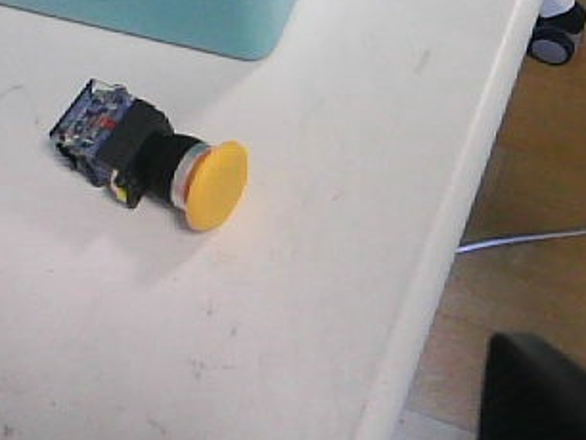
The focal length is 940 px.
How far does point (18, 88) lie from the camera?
430mm

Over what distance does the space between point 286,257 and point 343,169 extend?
46mm

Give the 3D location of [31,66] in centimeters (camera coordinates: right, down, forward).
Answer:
(-12.4, -7.3, 43.5)

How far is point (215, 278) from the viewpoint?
380 millimetres

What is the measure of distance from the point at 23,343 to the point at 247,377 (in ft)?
0.300

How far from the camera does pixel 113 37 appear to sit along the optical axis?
0.439 metres

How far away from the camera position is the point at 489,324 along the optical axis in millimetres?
1235

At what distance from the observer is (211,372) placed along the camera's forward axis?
0.364 meters

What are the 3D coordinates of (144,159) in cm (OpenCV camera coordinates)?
(-6.0, -2.4, 37.8)

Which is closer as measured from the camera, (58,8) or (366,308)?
(366,308)

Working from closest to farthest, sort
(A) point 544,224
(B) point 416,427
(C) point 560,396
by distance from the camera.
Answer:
1. (C) point 560,396
2. (B) point 416,427
3. (A) point 544,224

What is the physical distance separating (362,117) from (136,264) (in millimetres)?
115

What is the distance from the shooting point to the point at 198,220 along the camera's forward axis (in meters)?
0.371

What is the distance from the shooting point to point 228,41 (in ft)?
1.344

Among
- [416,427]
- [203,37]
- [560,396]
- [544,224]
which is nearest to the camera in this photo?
[560,396]

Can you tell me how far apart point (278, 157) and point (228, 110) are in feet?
0.111

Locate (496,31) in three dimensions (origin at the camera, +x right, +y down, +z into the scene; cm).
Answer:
(9.2, -8.5, 42.1)

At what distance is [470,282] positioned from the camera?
49.69 inches

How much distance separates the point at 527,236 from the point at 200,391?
97.7cm

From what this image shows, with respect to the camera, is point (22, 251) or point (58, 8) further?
point (58, 8)

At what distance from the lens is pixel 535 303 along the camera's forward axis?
4.061 ft

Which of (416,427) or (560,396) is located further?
(416,427)

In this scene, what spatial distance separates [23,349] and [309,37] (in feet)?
0.604
